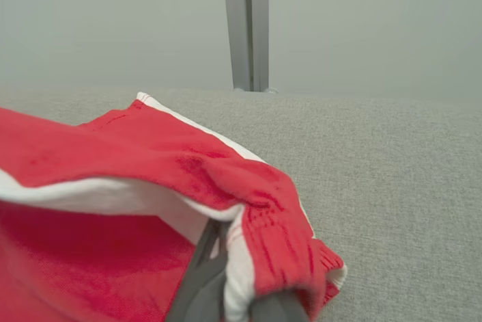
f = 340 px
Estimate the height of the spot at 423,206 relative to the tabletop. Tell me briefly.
It's 0.0 centimeters up.
